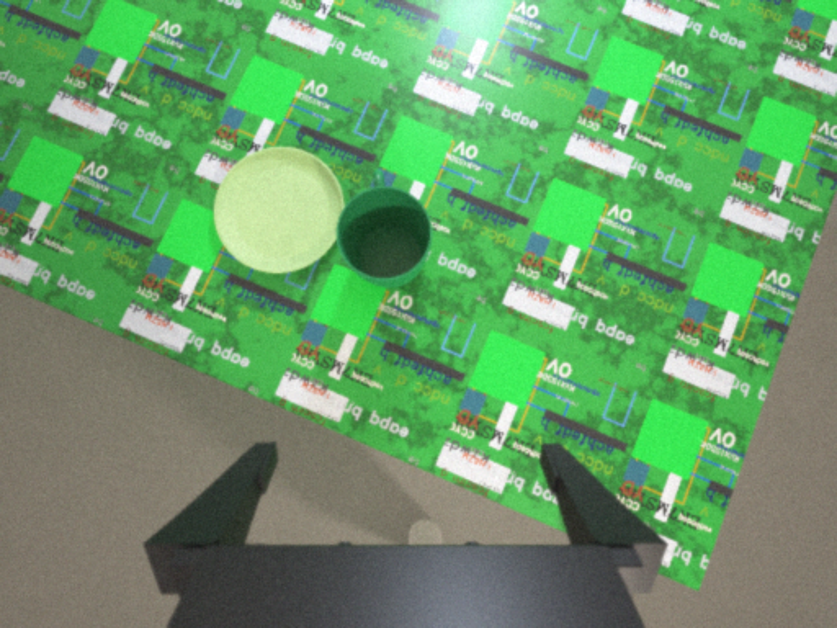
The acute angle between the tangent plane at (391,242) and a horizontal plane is 0 degrees.
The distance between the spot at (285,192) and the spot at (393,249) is 14.3 centimetres.
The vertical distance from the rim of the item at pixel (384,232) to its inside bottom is 9.3 centimetres.
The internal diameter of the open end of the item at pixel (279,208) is 14.3 centimetres.
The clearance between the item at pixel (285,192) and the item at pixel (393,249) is 2.3 centimetres.
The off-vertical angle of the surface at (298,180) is 90 degrees.
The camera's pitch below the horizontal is 84 degrees.
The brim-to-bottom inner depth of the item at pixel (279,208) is 1.0 centimetres.
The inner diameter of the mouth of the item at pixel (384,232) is 8.6 centimetres.
